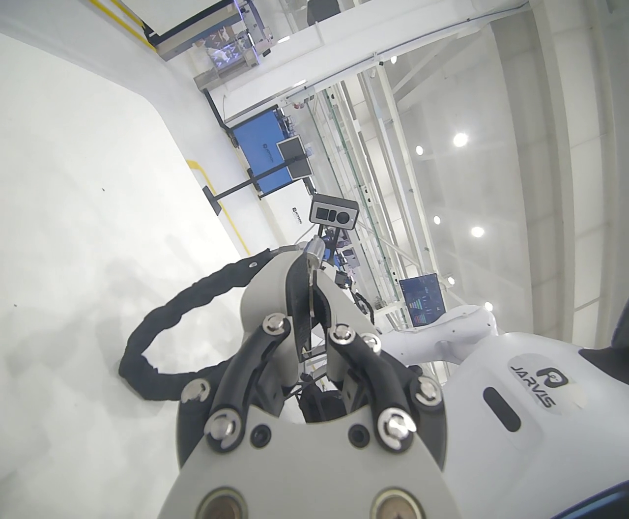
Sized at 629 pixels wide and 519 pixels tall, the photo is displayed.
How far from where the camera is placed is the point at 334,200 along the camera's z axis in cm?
32.4

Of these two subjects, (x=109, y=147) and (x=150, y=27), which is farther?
(x=150, y=27)

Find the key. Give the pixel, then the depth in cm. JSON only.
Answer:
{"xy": [312, 296], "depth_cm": 11.9}

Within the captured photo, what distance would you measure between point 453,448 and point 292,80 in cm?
479.3

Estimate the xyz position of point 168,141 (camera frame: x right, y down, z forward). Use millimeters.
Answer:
(-354, -321, 563)

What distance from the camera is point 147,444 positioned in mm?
235

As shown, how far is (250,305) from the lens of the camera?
103 mm

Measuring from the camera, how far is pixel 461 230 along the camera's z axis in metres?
4.943

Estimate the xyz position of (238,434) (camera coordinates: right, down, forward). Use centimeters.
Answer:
(-1.8, 4.2, 5.8)

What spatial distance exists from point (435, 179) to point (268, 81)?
3749mm

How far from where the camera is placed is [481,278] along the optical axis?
5.061 meters

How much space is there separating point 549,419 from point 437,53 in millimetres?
5484

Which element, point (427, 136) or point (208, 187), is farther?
point (427, 136)

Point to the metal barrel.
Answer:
[314,248]

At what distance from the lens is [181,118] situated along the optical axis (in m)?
2.684

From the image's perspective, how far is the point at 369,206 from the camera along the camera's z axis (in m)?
6.082

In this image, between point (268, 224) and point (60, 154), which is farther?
point (268, 224)

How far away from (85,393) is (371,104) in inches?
227.81

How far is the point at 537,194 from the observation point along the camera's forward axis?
3.530 m
